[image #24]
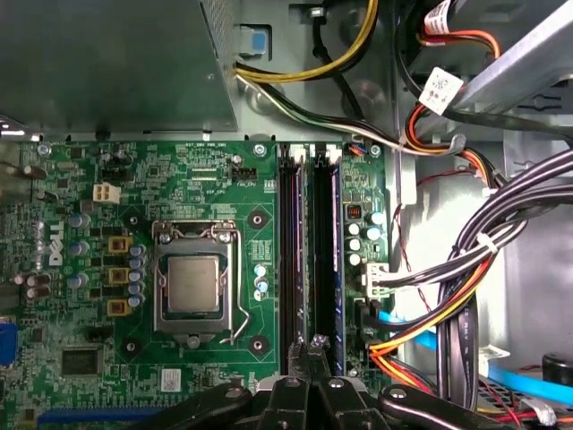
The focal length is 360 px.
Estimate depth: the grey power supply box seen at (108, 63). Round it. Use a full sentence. The grey power supply box seen at (108, 63) sits 6 inches from the camera.
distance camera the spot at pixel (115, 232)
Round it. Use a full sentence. Along the camera's viewing axis, the spot at pixel (115, 232) is 8 inches out.
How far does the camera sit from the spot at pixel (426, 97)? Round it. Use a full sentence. The camera sees the spot at pixel (426, 97) at a depth of 6 inches.
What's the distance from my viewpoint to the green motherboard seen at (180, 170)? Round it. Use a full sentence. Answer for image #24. The green motherboard seen at (180, 170) sits 9 inches from the camera.
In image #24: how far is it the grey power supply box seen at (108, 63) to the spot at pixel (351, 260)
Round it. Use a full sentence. distance from the grey power supply box seen at (108, 63) to the spot at pixel (351, 260) is roughly 6 inches
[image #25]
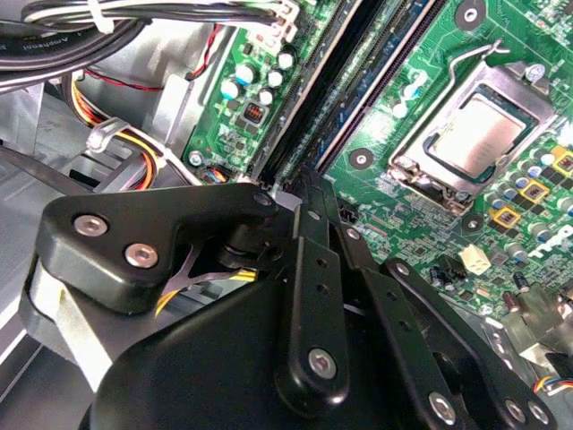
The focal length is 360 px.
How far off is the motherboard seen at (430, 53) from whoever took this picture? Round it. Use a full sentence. Measured from the camera, the motherboard seen at (430, 53) is 6 inches away.
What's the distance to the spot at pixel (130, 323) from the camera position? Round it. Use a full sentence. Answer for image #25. The z-distance from the camera to the spot at pixel (130, 323) is 3 inches.
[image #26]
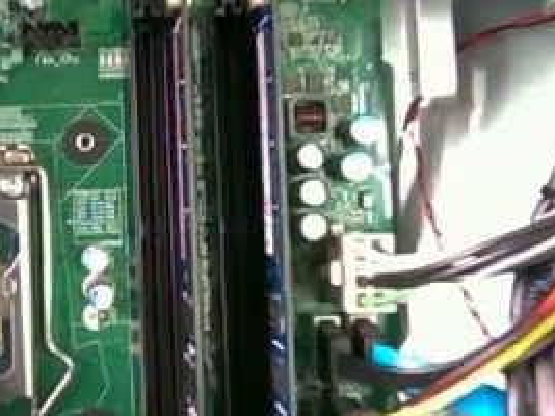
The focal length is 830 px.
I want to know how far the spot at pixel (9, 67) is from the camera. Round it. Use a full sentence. In this image, the depth of the spot at pixel (9, 67) is roughly 8 inches.
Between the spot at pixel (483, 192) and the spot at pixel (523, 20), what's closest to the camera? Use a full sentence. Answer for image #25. Comparing the spot at pixel (483, 192) with the spot at pixel (523, 20), the nearer to the camera is the spot at pixel (523, 20).
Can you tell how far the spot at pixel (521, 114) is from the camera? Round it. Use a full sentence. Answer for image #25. The spot at pixel (521, 114) has a depth from the camera of 6 inches.
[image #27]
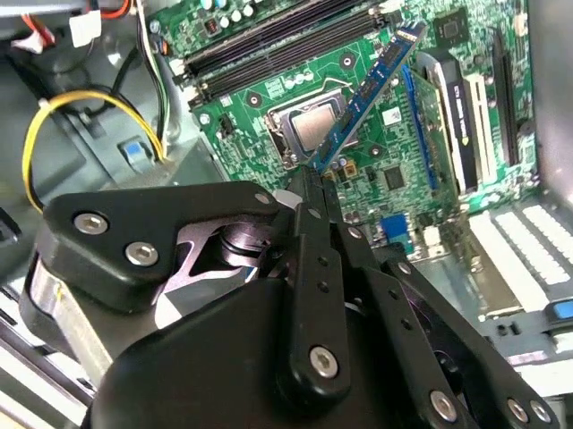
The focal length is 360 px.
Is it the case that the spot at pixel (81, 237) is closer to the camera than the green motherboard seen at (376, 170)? yes
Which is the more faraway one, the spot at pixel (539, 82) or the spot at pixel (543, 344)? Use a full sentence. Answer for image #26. Between the spot at pixel (543, 344) and the spot at pixel (539, 82), the one that lies farther from the camera is the spot at pixel (539, 82).
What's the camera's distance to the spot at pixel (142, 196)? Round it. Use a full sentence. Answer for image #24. From where the picture was taken, the spot at pixel (142, 196) is about 9 inches away.
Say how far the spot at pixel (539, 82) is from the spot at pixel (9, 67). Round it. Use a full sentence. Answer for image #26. The segment joining the spot at pixel (539, 82) and the spot at pixel (9, 67) has a length of 6 inches.
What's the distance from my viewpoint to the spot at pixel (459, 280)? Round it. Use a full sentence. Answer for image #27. From the lens, the spot at pixel (459, 280) is about 10 inches away.
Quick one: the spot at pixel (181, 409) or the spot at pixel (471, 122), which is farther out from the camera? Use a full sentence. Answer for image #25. Of the spot at pixel (471, 122) and the spot at pixel (181, 409), the more remote from the camera is the spot at pixel (471, 122).
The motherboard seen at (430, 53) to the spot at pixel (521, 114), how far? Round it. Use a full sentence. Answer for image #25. The real-world distance between the motherboard seen at (430, 53) and the spot at pixel (521, 114) is approximately 2 inches.
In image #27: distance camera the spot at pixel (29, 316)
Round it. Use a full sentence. In camera coordinates, the spot at pixel (29, 316) has a depth of 3 inches.
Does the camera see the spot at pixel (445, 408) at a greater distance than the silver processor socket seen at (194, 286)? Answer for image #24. no
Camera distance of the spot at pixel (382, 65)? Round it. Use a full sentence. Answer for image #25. The distance between the lens and the spot at pixel (382, 65) is 6 inches.
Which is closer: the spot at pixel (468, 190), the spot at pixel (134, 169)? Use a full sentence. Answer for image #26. Weighing the spot at pixel (468, 190) against the spot at pixel (134, 169) for camera distance, the nearer is the spot at pixel (134, 169).
